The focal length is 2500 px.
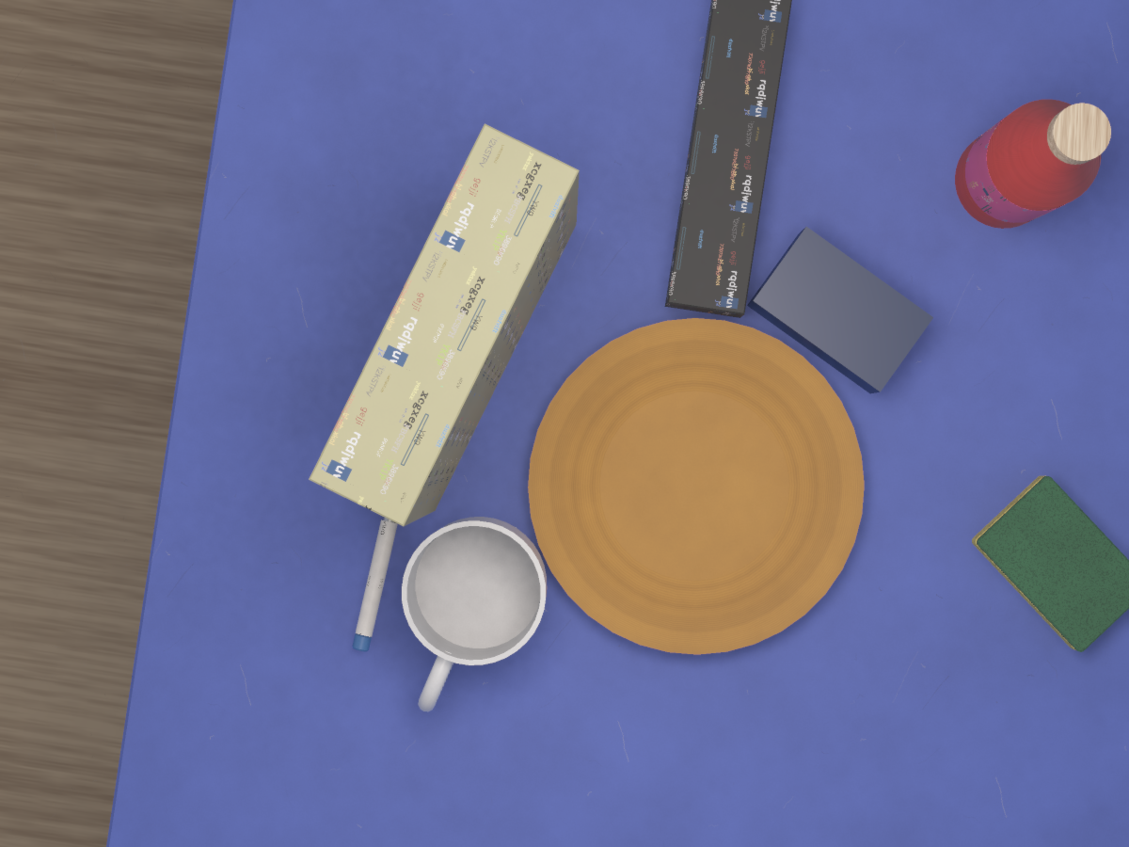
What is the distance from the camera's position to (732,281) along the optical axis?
148.8 centimetres

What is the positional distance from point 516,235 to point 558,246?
194 millimetres

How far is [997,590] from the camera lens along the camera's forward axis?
1526mm

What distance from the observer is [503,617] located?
1.52 metres

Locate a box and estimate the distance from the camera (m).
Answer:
[452, 329], 1.225 m

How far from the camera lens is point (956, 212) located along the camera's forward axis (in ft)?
5.01

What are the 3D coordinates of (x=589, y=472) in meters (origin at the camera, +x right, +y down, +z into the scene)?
(0.015, 0.030, 1.520)

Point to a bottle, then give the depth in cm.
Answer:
[1031, 162], 135.6 cm

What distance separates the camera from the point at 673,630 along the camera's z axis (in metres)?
1.51

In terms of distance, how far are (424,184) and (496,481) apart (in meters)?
0.19

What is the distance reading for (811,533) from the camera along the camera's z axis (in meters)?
1.51

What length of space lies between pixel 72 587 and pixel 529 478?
108.0 cm

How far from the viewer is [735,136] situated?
148.9 centimetres

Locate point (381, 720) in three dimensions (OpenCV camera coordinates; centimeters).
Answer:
(-11.2, 18.1, 152.6)

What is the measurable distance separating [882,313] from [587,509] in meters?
0.21

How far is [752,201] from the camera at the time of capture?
1488 millimetres
